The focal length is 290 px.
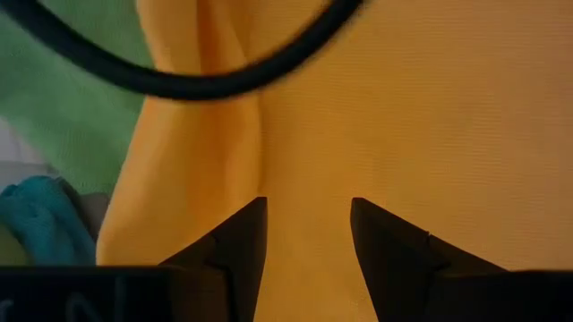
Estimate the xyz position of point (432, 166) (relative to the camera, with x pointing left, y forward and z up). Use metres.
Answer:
(-0.075, 0.150, -0.002)

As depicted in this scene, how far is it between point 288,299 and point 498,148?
5.40 inches

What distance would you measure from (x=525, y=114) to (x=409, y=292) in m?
0.127

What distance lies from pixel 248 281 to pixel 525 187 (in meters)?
0.144

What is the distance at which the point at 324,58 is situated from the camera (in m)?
0.162

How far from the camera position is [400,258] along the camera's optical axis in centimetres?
7.1

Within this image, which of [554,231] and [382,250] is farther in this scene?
[554,231]

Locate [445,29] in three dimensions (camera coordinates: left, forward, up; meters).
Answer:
(-0.081, 0.148, 0.069)

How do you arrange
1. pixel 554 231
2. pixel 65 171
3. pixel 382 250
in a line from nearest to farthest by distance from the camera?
pixel 382 250 → pixel 554 231 → pixel 65 171

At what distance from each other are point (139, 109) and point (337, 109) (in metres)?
0.124

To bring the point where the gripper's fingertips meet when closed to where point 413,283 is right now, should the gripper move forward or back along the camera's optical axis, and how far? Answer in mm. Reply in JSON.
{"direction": "back", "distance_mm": 44}

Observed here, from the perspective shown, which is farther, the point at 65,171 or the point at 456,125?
the point at 65,171

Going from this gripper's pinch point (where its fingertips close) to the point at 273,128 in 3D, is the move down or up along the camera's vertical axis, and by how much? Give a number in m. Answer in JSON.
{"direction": "up", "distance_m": 0.040}

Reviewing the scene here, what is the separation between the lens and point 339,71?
160mm

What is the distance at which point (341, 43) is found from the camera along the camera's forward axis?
6.29 inches

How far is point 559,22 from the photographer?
5.43 inches

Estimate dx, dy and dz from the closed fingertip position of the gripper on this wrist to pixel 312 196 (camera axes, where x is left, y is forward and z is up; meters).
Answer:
(-0.004, 0.054, 0.001)

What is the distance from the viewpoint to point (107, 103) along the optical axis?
0.587ft

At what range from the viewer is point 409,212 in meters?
0.152

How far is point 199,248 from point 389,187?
11.6 centimetres

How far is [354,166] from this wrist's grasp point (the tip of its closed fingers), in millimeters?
58

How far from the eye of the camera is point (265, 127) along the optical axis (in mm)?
170

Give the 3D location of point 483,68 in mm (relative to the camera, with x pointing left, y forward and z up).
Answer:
(-98, 145, 48)

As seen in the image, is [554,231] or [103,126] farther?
[103,126]

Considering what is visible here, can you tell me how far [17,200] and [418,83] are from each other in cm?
24.9

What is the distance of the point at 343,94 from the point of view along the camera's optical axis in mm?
160

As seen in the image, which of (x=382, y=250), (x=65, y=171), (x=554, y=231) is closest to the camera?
(x=382, y=250)
